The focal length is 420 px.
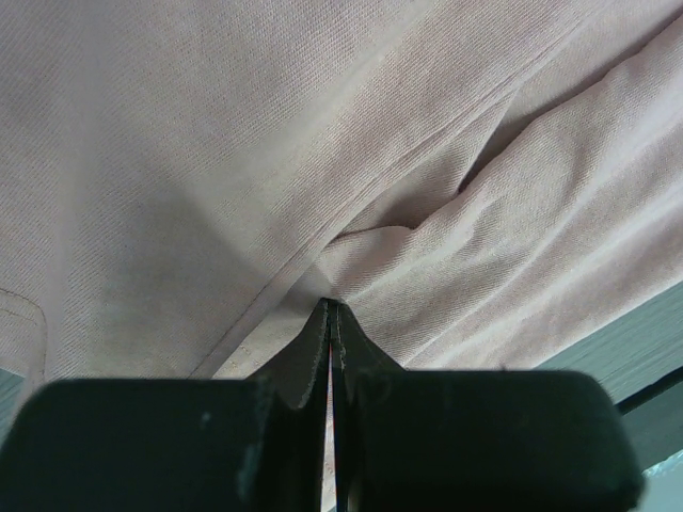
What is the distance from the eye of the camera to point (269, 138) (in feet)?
0.354

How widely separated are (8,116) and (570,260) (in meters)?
0.178

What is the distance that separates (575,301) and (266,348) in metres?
0.134

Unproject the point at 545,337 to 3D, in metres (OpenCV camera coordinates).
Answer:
(0.092, 0.036, 0.188)

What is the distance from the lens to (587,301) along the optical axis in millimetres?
182

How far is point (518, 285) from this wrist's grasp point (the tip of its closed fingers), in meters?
0.072

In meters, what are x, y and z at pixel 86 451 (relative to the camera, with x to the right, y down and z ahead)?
(-0.019, 0.014, 0.030)

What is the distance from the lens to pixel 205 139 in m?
0.105

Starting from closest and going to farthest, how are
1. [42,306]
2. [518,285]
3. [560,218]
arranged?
[42,306], [560,218], [518,285]

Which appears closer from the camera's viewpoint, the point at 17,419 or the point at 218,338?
the point at 17,419

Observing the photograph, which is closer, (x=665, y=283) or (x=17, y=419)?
(x=17, y=419)

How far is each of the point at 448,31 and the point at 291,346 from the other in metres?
0.089

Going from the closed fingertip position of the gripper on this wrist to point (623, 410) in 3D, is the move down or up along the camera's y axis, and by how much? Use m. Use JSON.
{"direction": "down", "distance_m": 0.083}

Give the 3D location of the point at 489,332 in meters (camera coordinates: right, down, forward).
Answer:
(0.062, 0.031, 0.176)

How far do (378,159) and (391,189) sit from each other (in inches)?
0.45

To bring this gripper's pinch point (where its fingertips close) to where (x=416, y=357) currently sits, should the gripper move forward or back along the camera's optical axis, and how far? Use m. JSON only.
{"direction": "forward", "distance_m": 0.019}

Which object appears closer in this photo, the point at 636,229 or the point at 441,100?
the point at 441,100

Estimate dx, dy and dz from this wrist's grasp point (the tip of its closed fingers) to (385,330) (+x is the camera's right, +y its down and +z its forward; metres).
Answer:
(0.019, 0.008, 0.006)

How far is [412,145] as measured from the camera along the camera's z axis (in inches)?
4.66

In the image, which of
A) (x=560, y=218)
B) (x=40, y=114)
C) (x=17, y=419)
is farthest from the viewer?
(x=560, y=218)

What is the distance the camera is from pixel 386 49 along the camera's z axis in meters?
0.105

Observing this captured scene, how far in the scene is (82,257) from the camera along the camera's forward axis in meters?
0.115

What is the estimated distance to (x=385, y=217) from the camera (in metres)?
0.132

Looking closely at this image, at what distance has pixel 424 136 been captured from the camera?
117 millimetres

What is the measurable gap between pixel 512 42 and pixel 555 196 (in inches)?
2.00

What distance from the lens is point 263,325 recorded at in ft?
0.474

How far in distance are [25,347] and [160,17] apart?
0.103 metres
